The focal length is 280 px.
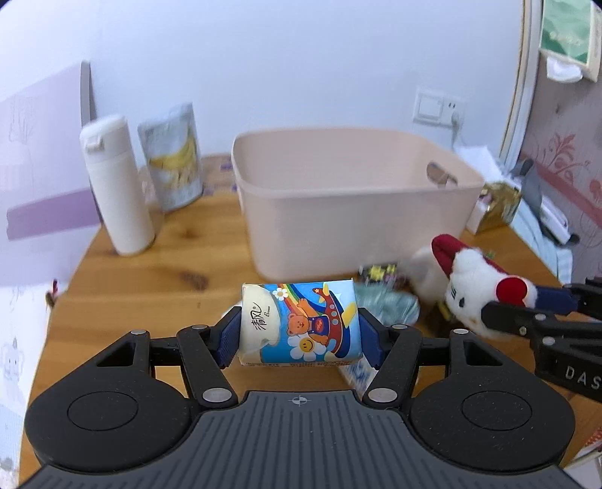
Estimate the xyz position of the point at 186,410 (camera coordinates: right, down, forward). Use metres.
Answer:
(-0.026, 0.038, 0.053)

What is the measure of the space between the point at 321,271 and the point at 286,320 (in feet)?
0.542

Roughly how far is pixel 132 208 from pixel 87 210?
0.341m

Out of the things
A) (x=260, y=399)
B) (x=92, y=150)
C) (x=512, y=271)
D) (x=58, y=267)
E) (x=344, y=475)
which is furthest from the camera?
(x=58, y=267)

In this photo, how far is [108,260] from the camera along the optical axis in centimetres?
32.4

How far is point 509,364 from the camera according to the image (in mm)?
62

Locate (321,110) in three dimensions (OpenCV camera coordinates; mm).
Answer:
(50, -314, 592)

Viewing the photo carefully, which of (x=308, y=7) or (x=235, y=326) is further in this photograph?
(x=308, y=7)

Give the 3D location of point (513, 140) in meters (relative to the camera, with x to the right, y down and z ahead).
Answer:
(0.703, -0.349, 0.677)

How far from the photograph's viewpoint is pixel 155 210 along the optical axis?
421mm

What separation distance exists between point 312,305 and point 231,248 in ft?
0.775

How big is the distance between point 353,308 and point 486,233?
1.306ft

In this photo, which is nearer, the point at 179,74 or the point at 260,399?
the point at 260,399

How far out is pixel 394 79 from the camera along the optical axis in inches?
22.21

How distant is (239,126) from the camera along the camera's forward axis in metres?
0.583

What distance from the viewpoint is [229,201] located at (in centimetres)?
44.5

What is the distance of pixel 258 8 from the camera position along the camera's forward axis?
1.372ft

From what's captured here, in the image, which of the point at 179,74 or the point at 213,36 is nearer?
the point at 213,36

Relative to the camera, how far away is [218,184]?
0.491 metres

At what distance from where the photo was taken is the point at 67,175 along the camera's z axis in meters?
0.454

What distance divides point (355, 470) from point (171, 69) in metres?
0.661

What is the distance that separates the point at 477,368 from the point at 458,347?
16mm

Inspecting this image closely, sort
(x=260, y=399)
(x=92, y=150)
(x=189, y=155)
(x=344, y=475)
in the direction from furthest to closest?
(x=189, y=155)
(x=92, y=150)
(x=260, y=399)
(x=344, y=475)
